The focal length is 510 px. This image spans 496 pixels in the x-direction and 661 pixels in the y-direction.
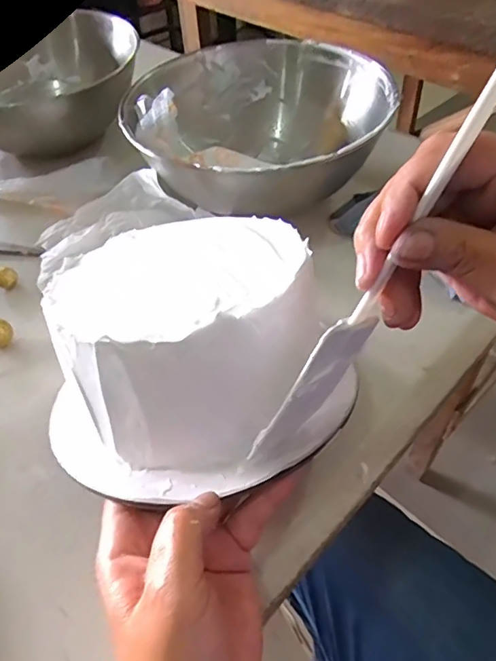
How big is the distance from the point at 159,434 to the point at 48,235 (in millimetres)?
301

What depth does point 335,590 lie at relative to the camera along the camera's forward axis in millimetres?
494

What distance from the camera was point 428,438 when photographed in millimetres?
967

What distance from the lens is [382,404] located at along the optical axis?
356 millimetres

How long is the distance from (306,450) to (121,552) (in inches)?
4.07

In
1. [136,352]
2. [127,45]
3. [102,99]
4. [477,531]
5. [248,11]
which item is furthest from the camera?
[477,531]

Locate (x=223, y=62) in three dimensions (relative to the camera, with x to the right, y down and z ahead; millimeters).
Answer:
(-26, -288, 549)

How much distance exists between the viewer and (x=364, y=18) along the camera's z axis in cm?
57.1

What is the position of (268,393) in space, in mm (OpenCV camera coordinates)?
(11, 33, 263)

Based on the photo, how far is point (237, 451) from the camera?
0.887 feet

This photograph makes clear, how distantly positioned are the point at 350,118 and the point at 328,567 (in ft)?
1.476

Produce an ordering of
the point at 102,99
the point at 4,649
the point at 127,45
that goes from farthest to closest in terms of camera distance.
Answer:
1. the point at 127,45
2. the point at 102,99
3. the point at 4,649

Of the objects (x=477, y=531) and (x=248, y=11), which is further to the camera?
(x=477, y=531)

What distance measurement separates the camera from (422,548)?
519 millimetres

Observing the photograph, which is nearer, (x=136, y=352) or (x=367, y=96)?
(x=136, y=352)

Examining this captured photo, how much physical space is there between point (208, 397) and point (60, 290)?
0.357 ft

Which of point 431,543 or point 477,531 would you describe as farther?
point 477,531

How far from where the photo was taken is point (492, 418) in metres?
1.086

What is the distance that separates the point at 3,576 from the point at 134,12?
8.248 feet

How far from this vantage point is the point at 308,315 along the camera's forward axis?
11.11 inches

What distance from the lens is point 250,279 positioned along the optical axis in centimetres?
26.6

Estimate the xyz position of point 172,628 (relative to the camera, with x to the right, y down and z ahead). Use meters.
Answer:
(-0.030, 0.118, 0.203)

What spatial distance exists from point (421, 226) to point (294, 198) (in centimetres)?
27.8
